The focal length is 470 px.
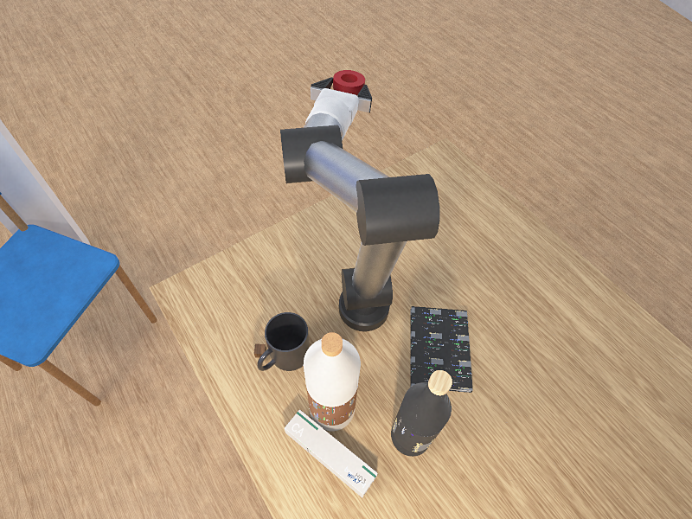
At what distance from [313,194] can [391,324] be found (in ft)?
5.008

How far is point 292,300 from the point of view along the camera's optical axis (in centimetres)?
104.9

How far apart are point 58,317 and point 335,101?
4.102ft

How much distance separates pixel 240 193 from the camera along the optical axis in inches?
96.01

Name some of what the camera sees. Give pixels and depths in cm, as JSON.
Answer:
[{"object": "mug", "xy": [285, 338], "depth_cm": 99.4}, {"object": "bottle", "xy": [422, 414], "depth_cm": 70.4}]

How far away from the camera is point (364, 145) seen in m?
2.655

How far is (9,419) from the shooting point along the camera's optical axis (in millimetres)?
1788

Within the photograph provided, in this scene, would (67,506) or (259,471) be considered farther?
(67,506)

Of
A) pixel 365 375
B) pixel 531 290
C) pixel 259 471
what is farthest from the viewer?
pixel 531 290

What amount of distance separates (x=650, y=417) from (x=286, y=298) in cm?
77.1

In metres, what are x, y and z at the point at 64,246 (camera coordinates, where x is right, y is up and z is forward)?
(-0.998, 0.048, 1.676)

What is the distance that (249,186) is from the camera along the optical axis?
2.466 m

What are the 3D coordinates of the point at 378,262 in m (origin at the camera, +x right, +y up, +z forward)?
(0.049, -0.005, 0.712)

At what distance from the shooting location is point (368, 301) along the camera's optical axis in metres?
0.929

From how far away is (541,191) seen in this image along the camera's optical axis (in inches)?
98.13

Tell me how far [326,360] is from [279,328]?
30.7 cm

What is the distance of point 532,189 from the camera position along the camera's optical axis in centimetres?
249.8

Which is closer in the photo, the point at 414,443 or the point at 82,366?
the point at 414,443
